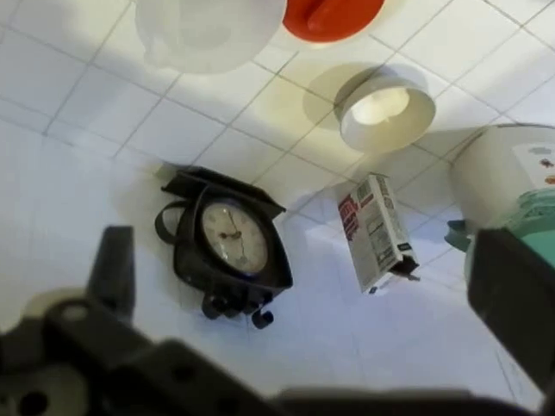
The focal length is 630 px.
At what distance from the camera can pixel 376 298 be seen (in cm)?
118.3

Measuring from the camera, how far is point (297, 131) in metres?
0.942

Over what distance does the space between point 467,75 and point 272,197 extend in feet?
1.149

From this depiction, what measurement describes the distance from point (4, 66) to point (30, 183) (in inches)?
6.16

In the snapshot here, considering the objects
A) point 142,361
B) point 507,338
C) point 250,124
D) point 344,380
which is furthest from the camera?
point 344,380

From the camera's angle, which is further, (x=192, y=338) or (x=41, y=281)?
(x=192, y=338)

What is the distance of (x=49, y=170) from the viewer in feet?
2.777

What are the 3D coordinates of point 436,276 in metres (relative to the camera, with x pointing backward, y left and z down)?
(-1.332, -0.312, 0.135)

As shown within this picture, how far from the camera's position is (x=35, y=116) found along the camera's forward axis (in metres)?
0.843

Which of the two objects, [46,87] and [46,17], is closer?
[46,17]

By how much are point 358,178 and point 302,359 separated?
0.984ft

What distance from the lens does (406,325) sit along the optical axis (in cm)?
119.5

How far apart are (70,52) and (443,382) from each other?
2.764 ft

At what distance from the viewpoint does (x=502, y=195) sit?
93.7 cm

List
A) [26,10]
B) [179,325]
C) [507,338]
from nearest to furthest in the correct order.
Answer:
1. [507,338]
2. [26,10]
3. [179,325]

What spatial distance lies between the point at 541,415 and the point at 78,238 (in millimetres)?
783

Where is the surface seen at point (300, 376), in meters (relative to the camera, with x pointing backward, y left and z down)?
(-0.947, -0.030, 0.245)

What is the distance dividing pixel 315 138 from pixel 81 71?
361 millimetres

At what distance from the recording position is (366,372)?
3.462 feet

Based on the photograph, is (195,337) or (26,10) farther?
(195,337)

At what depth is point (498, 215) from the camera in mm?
909

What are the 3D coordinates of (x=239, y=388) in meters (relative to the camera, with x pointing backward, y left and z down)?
(-0.091, 0.006, 0.025)

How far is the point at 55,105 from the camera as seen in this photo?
32.76 inches
